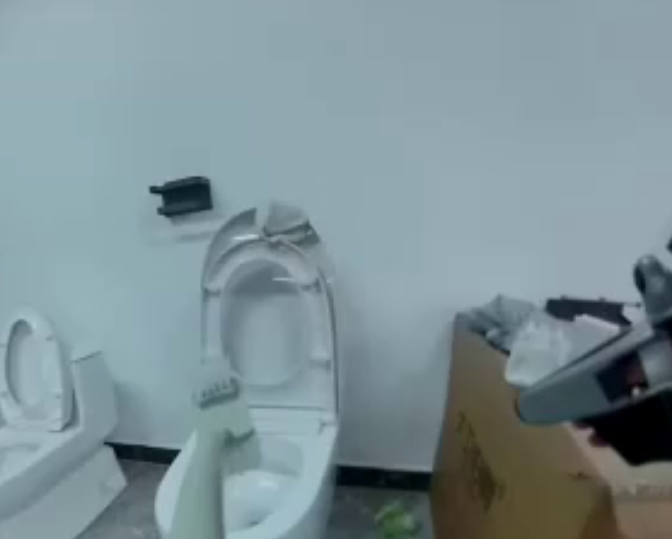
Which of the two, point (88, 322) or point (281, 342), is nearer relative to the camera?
point (281, 342)

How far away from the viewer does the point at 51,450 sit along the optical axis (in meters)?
0.758

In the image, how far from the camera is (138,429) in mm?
1274

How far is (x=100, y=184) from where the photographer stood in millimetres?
1193

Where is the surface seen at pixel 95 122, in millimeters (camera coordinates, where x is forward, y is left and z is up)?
(1173, 788, 600)

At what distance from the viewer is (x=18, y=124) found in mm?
1173

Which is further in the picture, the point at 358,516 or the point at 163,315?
the point at 163,315

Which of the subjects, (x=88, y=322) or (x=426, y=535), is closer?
(x=426, y=535)

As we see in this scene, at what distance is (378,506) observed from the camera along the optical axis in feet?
3.734

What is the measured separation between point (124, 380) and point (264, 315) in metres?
0.756

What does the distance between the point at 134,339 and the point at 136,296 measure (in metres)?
0.176

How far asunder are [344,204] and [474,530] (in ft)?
3.007

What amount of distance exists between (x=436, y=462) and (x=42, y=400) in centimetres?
137.4

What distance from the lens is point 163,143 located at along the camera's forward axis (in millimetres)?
1177

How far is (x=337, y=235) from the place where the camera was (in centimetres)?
118.8

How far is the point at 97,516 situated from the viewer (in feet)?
2.977

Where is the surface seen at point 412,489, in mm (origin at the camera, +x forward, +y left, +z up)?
(1235, -331, -757)

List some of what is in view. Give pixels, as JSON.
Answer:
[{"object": "brown cardboard box", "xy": [562, 513]}]
